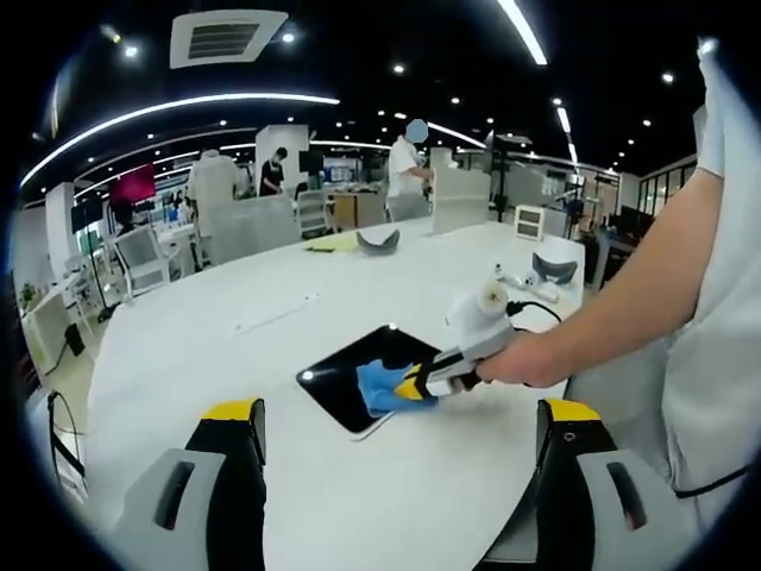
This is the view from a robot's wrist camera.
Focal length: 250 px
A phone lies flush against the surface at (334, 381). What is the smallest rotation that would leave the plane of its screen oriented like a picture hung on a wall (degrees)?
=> 90°.
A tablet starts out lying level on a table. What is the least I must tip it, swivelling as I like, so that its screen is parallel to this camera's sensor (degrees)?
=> 65°.
